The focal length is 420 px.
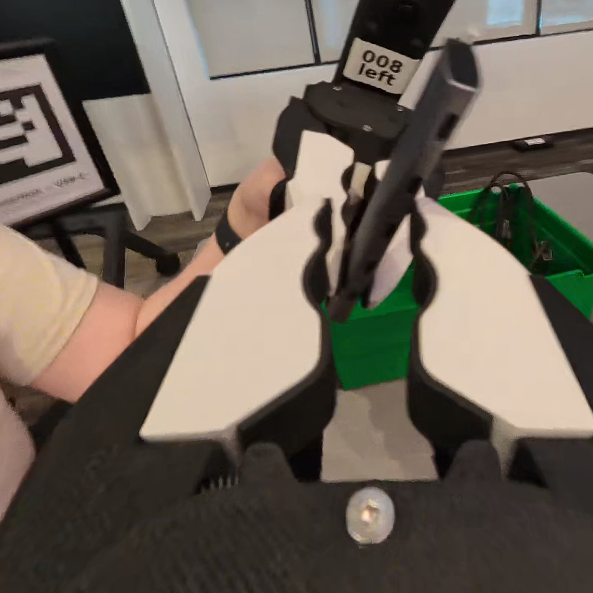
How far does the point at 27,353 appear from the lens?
0.402 meters

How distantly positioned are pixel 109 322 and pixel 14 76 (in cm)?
62.0

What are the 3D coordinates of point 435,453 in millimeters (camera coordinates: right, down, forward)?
(120, 130, 366)

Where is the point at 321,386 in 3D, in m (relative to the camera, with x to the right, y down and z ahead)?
(0.005, 0.015, 0.076)

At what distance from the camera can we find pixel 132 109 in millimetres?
2500

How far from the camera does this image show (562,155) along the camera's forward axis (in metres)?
2.485

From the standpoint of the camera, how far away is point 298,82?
2571 mm

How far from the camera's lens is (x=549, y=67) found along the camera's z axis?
2.449 m

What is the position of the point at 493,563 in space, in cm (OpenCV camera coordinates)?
(2.2, 2.9, 4.9)

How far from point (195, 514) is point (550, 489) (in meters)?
0.045

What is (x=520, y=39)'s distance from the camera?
2.362 meters

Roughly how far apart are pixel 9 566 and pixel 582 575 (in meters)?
0.066

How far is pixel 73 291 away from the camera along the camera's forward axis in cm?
41.7

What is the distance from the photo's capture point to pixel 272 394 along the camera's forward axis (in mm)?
74

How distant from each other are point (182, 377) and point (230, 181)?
3.060 m

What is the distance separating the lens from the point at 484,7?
2.314 metres
